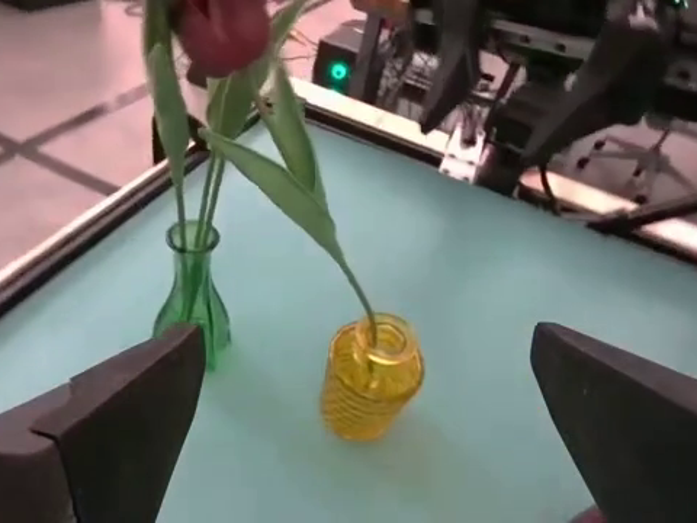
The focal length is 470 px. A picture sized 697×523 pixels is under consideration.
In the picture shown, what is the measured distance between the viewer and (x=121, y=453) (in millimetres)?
69

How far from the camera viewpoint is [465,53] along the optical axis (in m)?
0.26

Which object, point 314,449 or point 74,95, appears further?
point 74,95

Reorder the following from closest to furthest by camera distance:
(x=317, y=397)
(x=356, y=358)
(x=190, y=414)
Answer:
(x=190, y=414)
(x=356, y=358)
(x=317, y=397)

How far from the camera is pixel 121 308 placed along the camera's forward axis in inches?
16.63

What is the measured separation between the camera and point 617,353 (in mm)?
89

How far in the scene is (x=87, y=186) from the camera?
6.049 ft

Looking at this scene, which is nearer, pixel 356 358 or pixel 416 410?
pixel 356 358

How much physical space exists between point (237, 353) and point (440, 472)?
0.650 ft

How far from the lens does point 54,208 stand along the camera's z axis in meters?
1.72

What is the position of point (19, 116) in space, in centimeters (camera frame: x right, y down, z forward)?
(-150.7, -66.2, 208.0)

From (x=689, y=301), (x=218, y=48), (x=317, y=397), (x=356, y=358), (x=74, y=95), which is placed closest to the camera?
(x=218, y=48)

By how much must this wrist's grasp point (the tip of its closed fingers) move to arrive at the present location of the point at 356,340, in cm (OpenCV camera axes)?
(0.0, 3.8, 23.4)

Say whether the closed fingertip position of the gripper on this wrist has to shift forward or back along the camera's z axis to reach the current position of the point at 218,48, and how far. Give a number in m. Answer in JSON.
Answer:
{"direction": "forward", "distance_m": 0.101}

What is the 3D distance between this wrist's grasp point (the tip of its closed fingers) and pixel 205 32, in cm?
16.8

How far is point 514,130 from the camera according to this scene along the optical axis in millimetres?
597

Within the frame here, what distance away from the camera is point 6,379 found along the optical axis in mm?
352

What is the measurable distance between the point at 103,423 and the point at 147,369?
0.044 ft

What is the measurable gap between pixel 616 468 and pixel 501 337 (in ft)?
1.42

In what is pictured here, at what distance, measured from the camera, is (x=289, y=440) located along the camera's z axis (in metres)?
0.37

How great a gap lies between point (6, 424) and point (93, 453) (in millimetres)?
11

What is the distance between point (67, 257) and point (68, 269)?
0.01 meters

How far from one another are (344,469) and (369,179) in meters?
0.41

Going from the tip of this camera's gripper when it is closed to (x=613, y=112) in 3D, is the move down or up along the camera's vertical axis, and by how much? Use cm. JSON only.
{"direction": "up", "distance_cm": 9.6}

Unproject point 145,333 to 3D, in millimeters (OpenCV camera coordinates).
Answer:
(-180, 64, 410)

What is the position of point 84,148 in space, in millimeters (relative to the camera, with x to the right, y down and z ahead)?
(-1162, -496, 2019)

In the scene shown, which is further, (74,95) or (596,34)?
(74,95)
